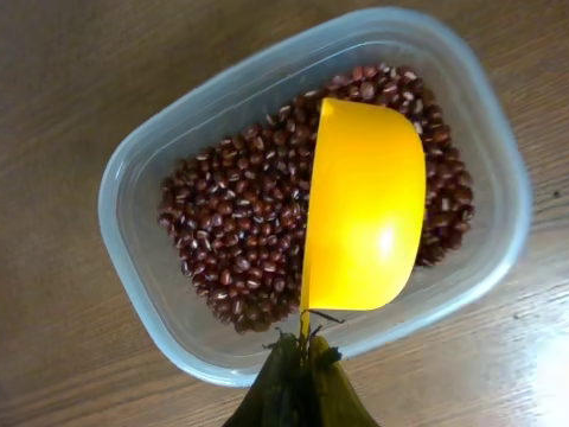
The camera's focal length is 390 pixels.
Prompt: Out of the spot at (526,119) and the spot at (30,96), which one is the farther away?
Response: spot at (30,96)

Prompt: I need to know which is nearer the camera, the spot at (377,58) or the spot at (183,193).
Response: spot at (377,58)

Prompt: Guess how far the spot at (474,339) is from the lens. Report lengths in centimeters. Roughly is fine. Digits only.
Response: 21

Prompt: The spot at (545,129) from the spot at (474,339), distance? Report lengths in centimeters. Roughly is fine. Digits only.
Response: 12

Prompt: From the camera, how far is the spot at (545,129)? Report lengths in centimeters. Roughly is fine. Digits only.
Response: 19

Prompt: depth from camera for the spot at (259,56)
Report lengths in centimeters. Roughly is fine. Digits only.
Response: 14

